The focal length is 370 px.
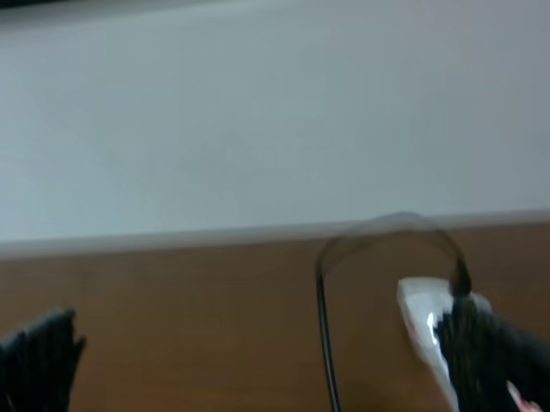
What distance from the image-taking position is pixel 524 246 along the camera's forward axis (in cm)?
53.3

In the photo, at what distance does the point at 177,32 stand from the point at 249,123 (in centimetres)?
16.4

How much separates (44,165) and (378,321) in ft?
1.829

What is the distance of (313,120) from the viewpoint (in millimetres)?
572

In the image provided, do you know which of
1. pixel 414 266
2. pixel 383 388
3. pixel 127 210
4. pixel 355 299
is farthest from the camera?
pixel 127 210

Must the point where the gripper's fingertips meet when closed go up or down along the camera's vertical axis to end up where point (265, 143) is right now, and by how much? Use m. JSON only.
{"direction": "up", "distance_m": 0.132}

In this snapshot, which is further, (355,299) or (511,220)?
(511,220)

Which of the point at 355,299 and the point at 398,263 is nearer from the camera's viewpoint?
the point at 355,299

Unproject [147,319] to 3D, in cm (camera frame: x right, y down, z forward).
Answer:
(-16.2, 14.4, 45.9)

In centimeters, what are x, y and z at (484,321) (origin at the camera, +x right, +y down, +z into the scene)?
(4.7, 2.6, 8.6)

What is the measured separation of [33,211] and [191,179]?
0.289 m

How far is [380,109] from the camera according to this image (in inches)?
22.46

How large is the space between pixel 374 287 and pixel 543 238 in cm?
26.9

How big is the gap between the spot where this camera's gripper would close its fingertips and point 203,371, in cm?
31.6

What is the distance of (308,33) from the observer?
52.7cm

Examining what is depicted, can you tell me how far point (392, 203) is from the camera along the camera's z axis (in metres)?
0.628

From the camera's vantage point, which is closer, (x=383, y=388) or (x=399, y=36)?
(x=383, y=388)

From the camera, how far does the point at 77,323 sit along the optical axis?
464 millimetres

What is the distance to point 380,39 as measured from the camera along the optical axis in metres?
0.534

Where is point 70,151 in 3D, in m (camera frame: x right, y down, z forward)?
(-0.332, -0.088, 0.578)

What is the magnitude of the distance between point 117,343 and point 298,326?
212 millimetres

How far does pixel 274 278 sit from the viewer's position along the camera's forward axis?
0.522m

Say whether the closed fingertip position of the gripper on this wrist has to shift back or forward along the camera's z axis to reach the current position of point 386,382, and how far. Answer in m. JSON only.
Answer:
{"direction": "forward", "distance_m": 0.248}

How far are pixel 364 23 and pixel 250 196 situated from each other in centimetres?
30.4

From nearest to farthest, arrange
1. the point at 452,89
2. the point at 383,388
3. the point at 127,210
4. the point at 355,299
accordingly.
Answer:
1. the point at 383,388
2. the point at 355,299
3. the point at 452,89
4. the point at 127,210

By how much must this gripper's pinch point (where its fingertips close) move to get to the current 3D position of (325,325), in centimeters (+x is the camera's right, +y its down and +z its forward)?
(6.3, 10.0, 32.7)

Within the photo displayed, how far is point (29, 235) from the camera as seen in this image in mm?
631
